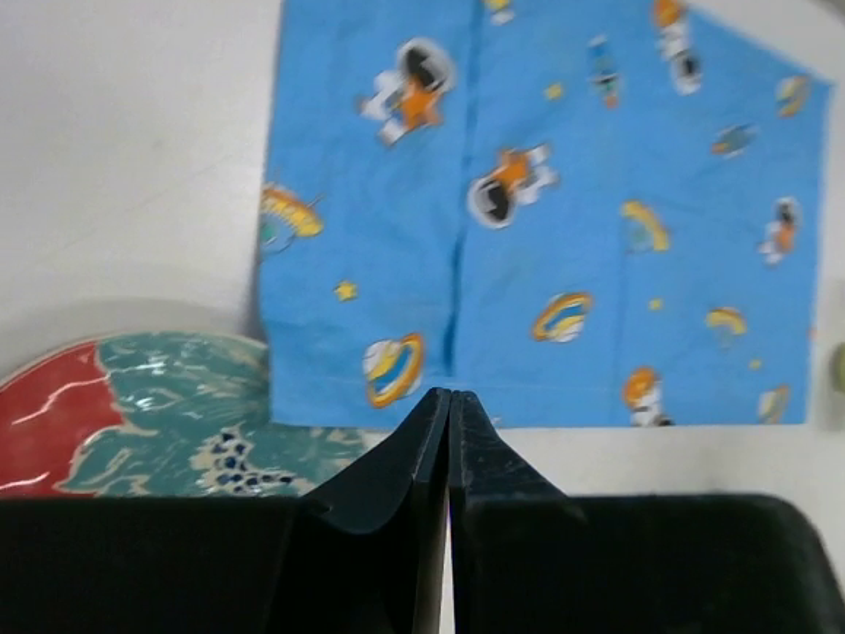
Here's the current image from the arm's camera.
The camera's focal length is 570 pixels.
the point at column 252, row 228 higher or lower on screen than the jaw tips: higher
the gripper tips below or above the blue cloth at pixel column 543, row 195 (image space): below
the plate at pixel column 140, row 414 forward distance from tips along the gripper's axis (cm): 6.6
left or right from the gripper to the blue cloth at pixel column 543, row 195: right
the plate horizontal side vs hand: left
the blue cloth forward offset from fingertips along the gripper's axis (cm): 25.7
